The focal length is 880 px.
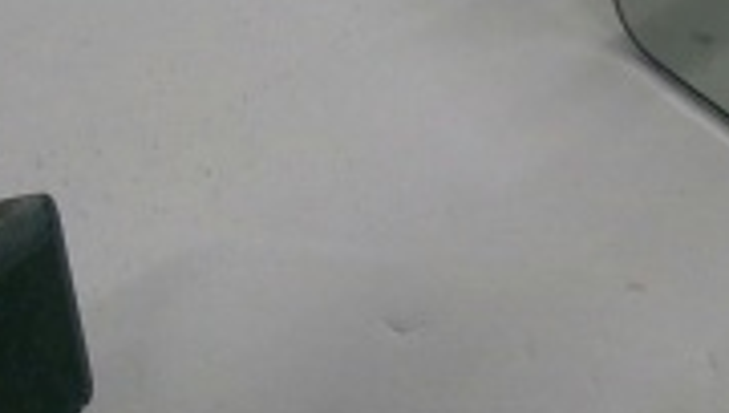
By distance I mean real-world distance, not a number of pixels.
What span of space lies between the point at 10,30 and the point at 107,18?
0.016 metres

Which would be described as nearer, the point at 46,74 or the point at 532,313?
the point at 532,313

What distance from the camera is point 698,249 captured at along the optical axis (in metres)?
0.134

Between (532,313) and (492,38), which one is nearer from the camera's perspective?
(532,313)

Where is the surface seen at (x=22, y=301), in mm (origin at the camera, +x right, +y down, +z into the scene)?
(-26, 7, 70)

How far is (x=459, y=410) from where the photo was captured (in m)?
0.117

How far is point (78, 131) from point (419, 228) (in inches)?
2.24

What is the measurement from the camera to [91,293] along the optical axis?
12.9 cm

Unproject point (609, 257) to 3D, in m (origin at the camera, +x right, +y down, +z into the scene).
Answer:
(0.038, 0.008, 0.133)

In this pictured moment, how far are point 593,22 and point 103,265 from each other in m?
0.098

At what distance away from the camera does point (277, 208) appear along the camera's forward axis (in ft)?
0.454

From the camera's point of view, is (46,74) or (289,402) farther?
(46,74)

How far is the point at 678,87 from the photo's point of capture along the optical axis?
0.513 ft

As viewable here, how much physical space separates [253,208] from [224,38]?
0.038 metres

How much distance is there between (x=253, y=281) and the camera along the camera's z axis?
130 mm

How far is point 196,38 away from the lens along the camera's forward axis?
0.530ft

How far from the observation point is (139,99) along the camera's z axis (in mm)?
152

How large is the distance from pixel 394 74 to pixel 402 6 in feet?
0.061

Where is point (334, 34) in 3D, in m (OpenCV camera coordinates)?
(-0.005, -0.031, 0.163)

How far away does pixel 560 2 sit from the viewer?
0.558ft

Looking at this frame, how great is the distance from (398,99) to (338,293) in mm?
41
